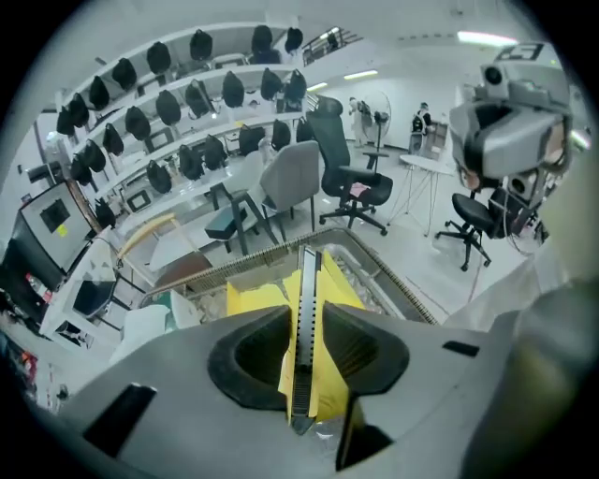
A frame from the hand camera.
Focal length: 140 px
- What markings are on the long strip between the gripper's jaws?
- It has a row of small dark marks running along its length.
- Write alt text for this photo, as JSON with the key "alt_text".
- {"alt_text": "Fisheye view from a gripper holding a long narrow strip above a bin with yellow material, in a bright white room with chairs and rows of dark objects on shelves."}
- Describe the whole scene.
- A gripper with dark jaws holds a long, narrow strip above a bin containing something yellow. Behind it is a bright white room with several chairs, tables and tiers lined with dark, rounded objects. A person stands in the background, and a bulky grey device is at the upper right.
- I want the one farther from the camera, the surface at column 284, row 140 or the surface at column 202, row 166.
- Looks like the surface at column 284, row 140.
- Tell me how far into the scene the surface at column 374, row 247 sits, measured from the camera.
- Approximately 1.176m.
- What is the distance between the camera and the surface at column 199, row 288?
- 0.303m.
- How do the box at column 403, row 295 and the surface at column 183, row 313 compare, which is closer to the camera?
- The surface at column 183, row 313, I think.
